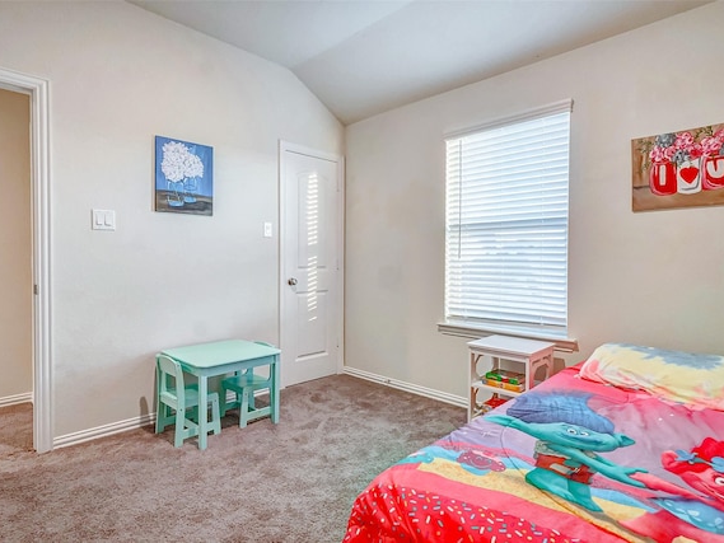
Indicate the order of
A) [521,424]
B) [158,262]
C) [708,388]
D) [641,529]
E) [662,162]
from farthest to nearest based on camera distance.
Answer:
[158,262], [662,162], [708,388], [521,424], [641,529]

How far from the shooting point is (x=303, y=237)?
11.9 ft

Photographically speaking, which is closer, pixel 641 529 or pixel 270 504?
pixel 641 529

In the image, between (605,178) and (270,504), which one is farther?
(605,178)

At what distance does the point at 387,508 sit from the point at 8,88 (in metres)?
2.82

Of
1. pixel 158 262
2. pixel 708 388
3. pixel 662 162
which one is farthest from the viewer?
pixel 158 262

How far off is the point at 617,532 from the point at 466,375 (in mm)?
2244

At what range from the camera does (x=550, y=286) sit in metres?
2.74

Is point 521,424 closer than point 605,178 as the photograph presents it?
Yes

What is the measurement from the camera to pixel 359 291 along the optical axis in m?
3.88

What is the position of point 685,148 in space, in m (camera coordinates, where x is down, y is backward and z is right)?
(-0.65, -2.24, 1.70)

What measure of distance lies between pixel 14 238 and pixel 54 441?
1.68 meters

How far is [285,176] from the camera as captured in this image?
3.47 meters

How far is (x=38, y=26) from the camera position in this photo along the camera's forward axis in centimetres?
224

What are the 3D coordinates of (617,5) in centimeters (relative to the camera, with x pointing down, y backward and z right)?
(-142, -226, 137)

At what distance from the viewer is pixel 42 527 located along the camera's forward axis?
1655 mm

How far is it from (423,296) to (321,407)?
1.18m

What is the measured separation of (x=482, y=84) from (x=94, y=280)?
2929mm

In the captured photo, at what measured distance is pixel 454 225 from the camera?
3225 millimetres

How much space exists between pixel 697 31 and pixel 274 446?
10.5 feet

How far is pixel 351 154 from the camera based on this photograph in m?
3.94

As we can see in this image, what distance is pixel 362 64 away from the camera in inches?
126

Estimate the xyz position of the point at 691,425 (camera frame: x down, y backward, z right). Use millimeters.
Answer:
(556, -1534, 1188)
